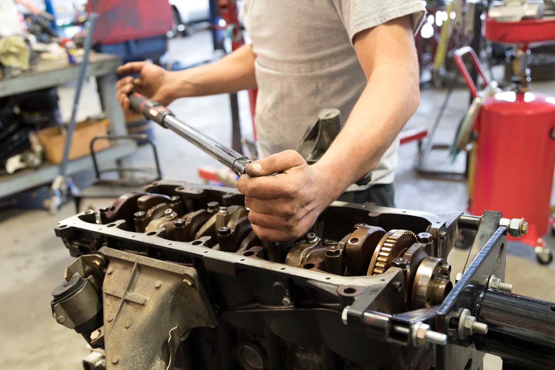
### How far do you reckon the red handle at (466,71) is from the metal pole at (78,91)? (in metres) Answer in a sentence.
In the real scene, the red handle at (466,71) and the metal pole at (78,91) are separated by 2.09 m, point to point.

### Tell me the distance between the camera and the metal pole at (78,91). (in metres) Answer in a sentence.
The depth at the metal pole at (78,91) is 4.28 m.

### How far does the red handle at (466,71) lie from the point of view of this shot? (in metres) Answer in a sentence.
The red handle at (466,71) appears at a camera distance of 3.65 m.

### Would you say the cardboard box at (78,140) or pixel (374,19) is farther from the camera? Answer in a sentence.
Between pixel (374,19) and the cardboard box at (78,140), the one that lies farther from the camera is the cardboard box at (78,140).

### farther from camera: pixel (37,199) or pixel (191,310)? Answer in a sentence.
Comparing pixel (37,199) with pixel (191,310), the object at greater depth is pixel (37,199).

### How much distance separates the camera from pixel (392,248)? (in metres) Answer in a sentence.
From the lens, pixel (392,248) is about 1.84 m away.

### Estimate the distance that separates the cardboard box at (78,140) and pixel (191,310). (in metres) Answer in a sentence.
The segment joining the cardboard box at (78,140) and pixel (191,310) has a length of 2.88 m.

